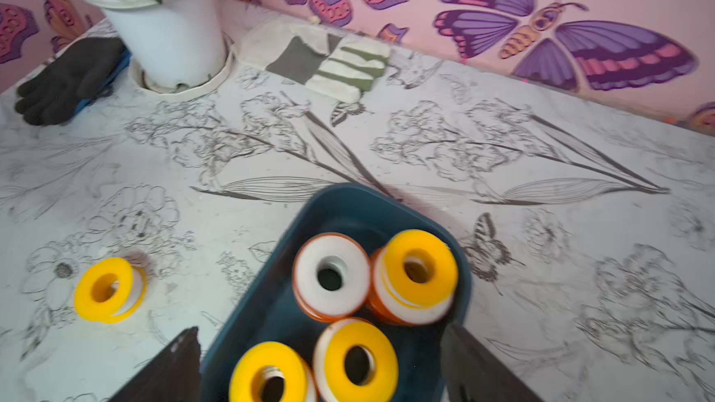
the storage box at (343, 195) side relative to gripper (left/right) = right
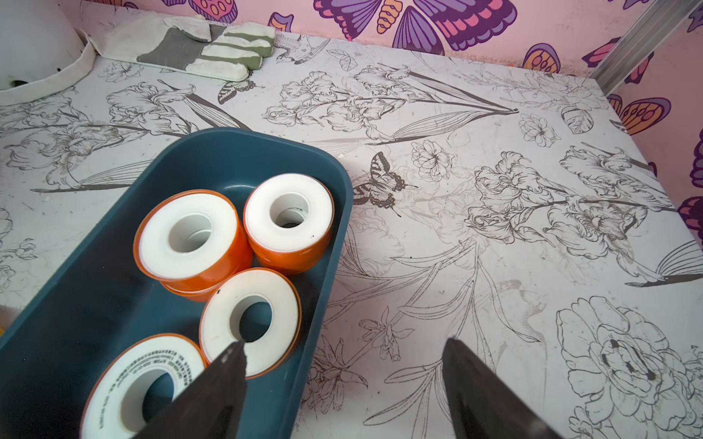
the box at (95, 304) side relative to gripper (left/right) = left
